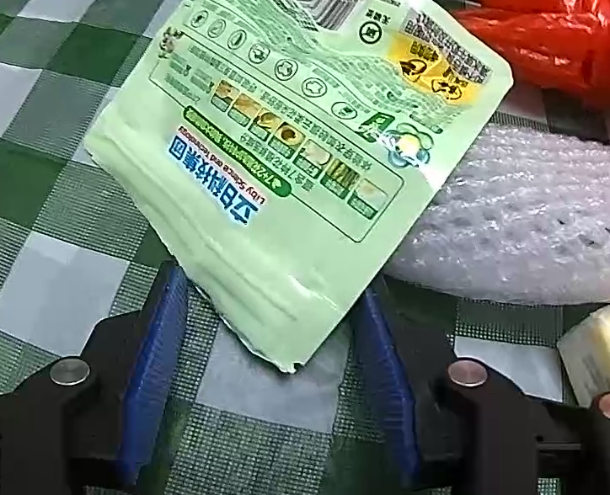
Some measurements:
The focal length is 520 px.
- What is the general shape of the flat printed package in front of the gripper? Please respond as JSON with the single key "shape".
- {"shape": "rectangular"}
- Camera distance of the light green pouch at [296, 135]? Use a full sentence.
- The distance between the lens and the light green pouch at [296, 135] is 11.9 cm.
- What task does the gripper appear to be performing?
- Grasping or releasing a green pouch.
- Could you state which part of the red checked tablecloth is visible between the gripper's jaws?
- The checked tablecloth is green and white, not red.
- distance from camera to point [204, 334]? Use a full sentence.
- Seen from the camera, point [204, 334] lies at a depth of 12.5 cm.
